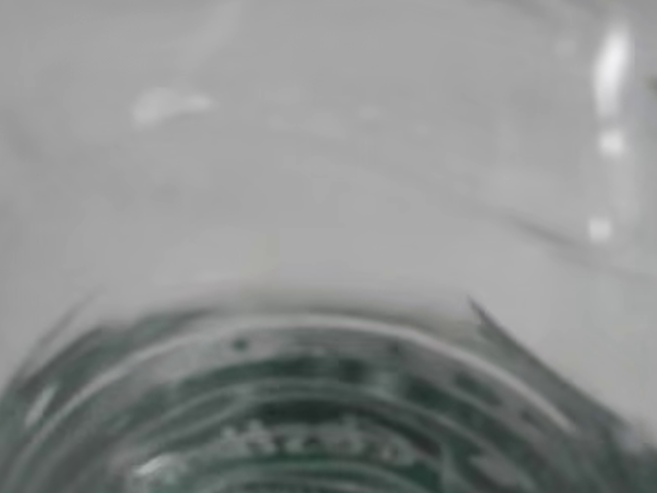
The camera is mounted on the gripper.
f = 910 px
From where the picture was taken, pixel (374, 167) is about 12.6 in away.
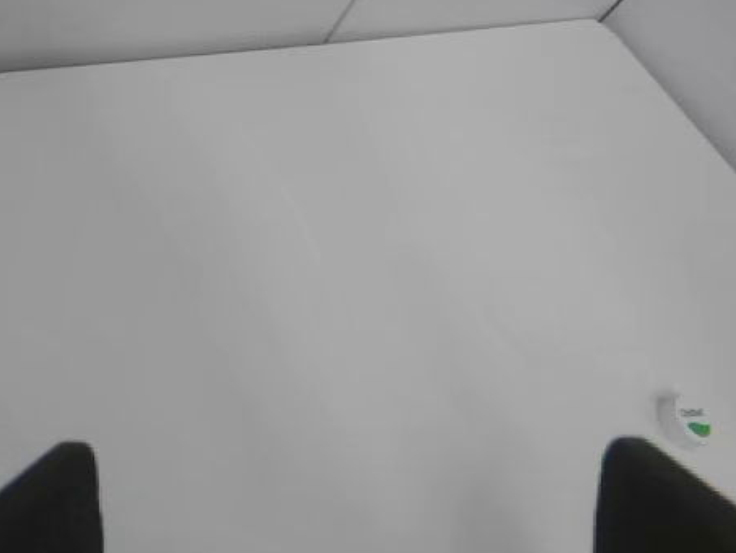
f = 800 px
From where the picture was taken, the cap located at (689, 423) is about 19.0 in away.
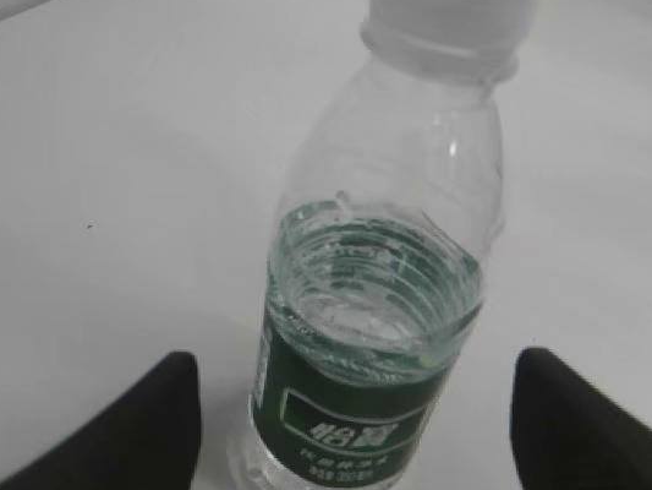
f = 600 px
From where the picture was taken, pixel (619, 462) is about 3.1 in away.
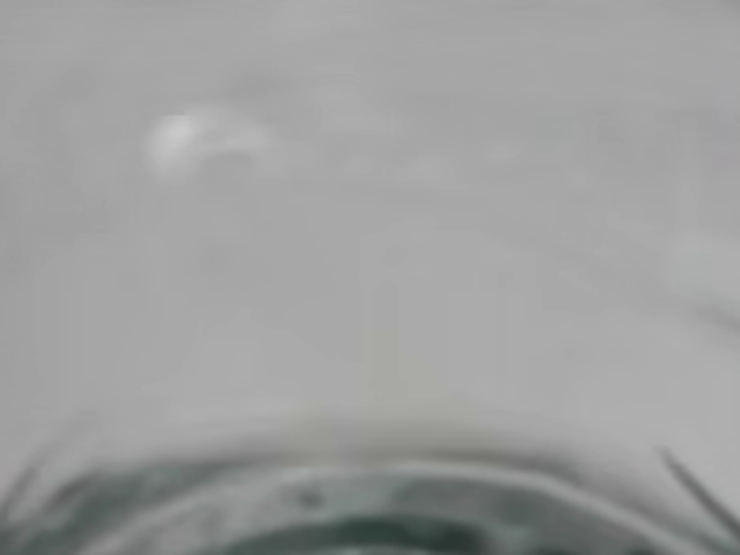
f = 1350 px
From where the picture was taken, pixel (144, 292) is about 12.0 in away.
